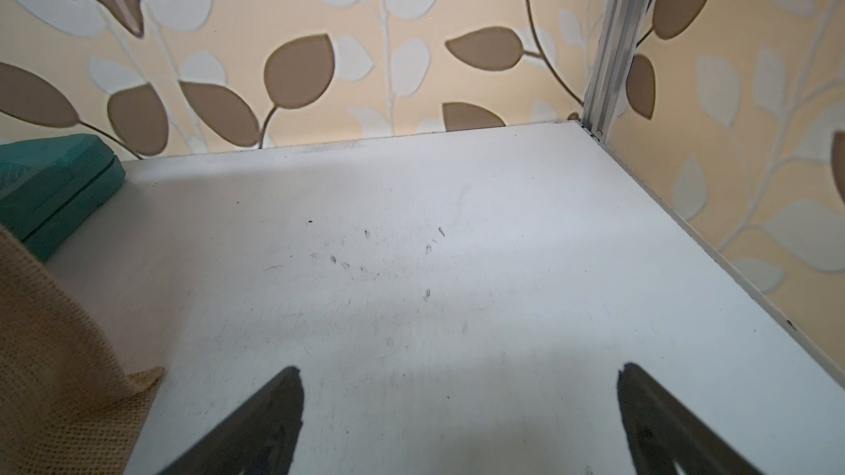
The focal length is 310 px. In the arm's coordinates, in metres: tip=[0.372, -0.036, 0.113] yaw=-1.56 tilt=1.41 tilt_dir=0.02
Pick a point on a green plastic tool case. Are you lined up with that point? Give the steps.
Green plastic tool case: at (85, 177)
Going straight down, the gripper lands: below the image
Offset right in the image ~ -0.381 m
Offset up in the image ~ 0.222 m
Image right, in the arm's axes = (cos(yaw), sin(yaw)) = (cos(-1.56), sin(-1.56)) = (0.011, -1.000)
Image up, in the arm's axes = (-sin(yaw), cos(yaw)) = (1.000, 0.011)
Move = offset right * image right + offset up * image up = -0.381 * (0.011, -1.000) + 0.222 * (1.000, 0.011) = (0.218, 0.383) m
Target = tip + move = (0.372, -0.036) + (0.218, 0.383) = (0.590, 0.347) m
Length of the move = sqrt(0.218**2 + 0.383**2) = 0.441 m
Lined up (within 0.02 m)? 0.441 >= 0.02, so no
